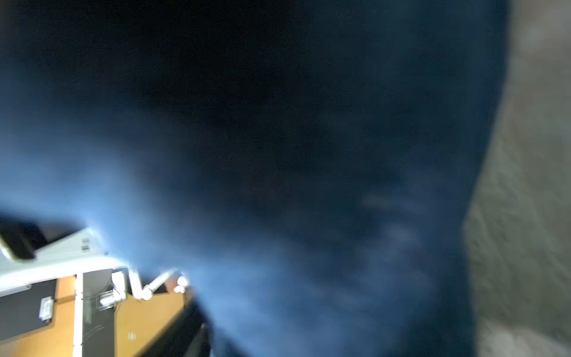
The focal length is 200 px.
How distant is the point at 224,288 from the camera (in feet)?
0.224

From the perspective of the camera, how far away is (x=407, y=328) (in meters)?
0.068

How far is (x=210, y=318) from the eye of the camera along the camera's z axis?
0.233ft

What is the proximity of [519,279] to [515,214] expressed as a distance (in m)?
0.017

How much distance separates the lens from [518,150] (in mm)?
54

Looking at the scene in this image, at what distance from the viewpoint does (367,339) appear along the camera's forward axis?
75 mm

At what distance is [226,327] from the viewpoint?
71 mm

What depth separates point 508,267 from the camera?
5.9 centimetres

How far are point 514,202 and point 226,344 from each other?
0.332 ft

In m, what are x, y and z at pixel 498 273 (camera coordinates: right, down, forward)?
(0.065, 0.028, 0.061)

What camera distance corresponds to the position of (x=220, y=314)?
0.070 metres

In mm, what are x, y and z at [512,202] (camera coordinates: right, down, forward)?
(65, 7, 57)

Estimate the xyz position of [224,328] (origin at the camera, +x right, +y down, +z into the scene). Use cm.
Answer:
(-2.3, 5.1, 7.2)

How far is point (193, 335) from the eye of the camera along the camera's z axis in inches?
2.72
